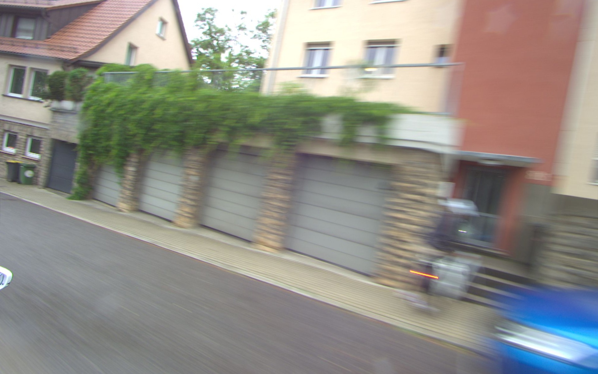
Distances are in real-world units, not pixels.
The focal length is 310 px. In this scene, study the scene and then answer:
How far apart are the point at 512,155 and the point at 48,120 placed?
1782cm

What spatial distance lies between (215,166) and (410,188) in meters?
5.34

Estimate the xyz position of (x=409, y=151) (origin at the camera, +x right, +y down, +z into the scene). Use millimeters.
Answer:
(1971, -771, 5562)

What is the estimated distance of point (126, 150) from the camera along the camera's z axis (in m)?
9.85

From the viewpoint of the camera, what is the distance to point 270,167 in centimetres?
712

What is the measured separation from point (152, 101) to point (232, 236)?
15.0ft

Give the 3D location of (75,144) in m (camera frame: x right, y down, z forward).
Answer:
(-9.00, -1.97, 12.29)

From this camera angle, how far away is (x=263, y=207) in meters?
7.11

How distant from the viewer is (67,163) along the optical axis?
1277 cm

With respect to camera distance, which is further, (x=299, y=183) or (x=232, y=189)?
(x=232, y=189)

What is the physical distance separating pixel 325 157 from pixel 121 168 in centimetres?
717

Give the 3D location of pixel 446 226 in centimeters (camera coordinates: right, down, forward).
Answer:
(214, 44, 451)

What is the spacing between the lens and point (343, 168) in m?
5.99

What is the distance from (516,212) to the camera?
26.4 feet

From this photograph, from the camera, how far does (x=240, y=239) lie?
782 centimetres

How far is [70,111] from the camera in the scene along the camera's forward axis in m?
12.1

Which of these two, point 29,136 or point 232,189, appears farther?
point 29,136

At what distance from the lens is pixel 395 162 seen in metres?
5.76

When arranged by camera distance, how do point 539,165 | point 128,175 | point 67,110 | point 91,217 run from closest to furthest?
point 539,165 < point 91,217 < point 128,175 < point 67,110

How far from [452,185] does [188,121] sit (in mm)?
7509

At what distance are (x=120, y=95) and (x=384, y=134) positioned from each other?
8.75 meters

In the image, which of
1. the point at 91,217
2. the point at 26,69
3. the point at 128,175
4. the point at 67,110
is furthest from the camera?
the point at 26,69

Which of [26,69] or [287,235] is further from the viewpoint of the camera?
[26,69]
